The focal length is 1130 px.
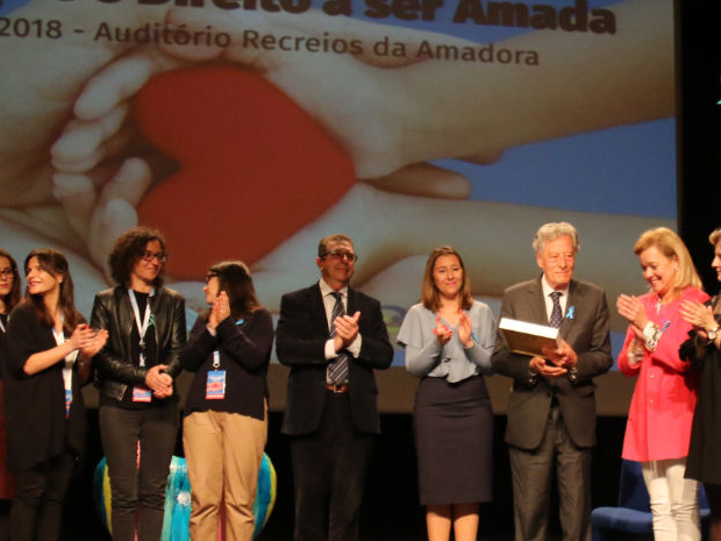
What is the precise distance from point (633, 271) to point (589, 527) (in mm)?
2213

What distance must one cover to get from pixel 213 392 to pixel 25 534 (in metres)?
0.95

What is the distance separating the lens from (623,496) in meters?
5.66

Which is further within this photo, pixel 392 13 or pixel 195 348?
pixel 392 13

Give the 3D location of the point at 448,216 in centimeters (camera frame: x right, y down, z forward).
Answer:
(50, -30, 635)

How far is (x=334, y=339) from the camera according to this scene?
4.81 meters

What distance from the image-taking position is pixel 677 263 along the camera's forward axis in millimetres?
4556

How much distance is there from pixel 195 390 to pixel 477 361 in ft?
3.93

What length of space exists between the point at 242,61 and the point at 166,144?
0.63m

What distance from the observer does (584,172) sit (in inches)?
257

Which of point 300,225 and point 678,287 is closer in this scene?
point 678,287

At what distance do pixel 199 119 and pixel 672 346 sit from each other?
9.74 feet

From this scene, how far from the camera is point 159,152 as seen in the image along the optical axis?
6.13 metres

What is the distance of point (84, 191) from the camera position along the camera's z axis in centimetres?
607

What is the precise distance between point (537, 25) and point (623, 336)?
1.89 m

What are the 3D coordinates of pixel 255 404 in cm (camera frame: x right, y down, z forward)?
(-45, 57, 481)

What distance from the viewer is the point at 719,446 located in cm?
413

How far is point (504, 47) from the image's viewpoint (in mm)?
6510

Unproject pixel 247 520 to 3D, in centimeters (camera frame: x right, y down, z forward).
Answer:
(-48, 105, 478)

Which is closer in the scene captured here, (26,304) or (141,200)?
(26,304)

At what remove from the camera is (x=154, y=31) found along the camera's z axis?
6.19 meters
